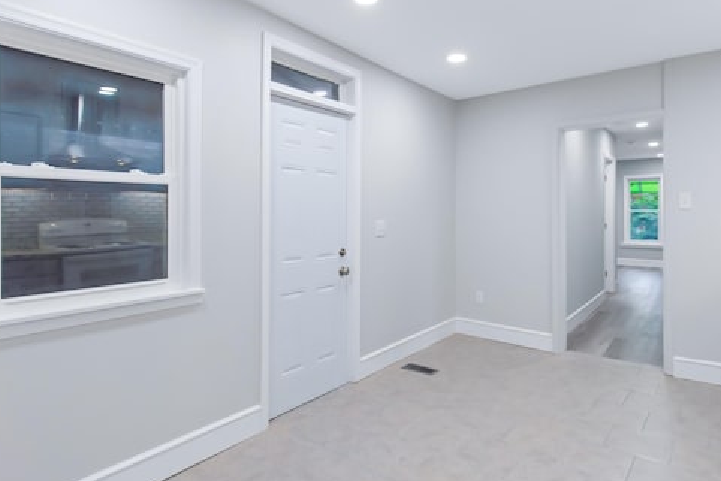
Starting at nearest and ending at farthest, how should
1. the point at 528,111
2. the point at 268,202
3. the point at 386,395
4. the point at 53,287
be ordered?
the point at 53,287 → the point at 268,202 → the point at 386,395 → the point at 528,111

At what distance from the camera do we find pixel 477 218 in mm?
4710

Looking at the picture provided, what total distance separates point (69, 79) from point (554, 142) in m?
3.80

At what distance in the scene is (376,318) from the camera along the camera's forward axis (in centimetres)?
380

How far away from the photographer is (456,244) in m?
4.89

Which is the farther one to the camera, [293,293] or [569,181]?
[569,181]

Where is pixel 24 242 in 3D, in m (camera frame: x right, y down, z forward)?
(-1.41, 0.01, 1.95)

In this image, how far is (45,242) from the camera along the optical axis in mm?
2012

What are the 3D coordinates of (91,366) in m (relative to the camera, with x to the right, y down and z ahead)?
(-1.20, 0.57, 2.07)

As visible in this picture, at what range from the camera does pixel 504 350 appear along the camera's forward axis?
429 cm

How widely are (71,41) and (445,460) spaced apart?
2.72 meters

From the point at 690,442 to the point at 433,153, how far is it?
10.2 ft

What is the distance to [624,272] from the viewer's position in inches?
364

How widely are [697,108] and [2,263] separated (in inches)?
177

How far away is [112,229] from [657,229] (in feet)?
35.9

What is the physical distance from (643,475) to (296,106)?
2.97 meters

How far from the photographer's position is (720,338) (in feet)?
10.8

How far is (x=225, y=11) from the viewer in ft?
8.39

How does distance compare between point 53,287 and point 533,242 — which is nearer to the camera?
point 53,287

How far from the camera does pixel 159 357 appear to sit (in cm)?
231

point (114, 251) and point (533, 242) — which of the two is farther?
point (533, 242)

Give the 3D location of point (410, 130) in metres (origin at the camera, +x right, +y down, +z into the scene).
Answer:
(0.48, -1.04, 4.15)

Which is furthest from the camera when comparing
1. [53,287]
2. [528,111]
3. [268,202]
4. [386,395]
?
[528,111]
